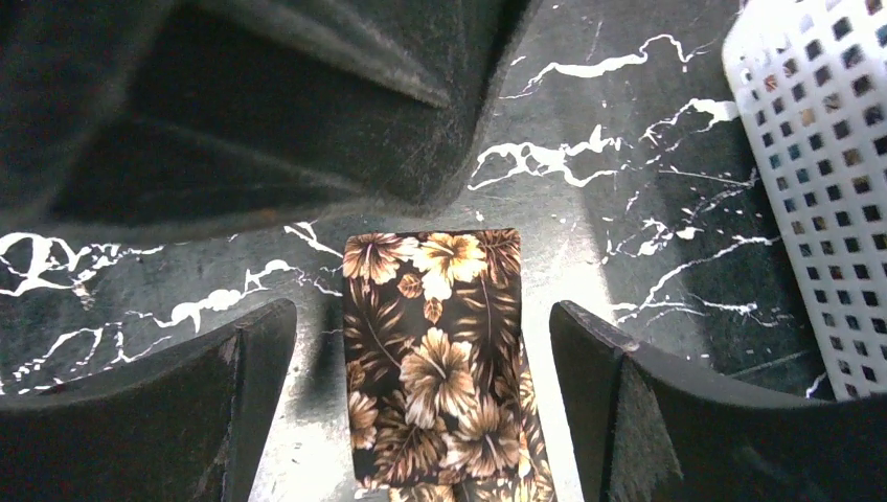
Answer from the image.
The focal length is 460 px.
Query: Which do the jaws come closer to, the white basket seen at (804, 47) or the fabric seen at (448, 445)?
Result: The fabric
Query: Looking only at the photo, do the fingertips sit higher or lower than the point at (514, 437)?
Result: Higher
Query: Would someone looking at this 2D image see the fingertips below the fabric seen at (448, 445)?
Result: No
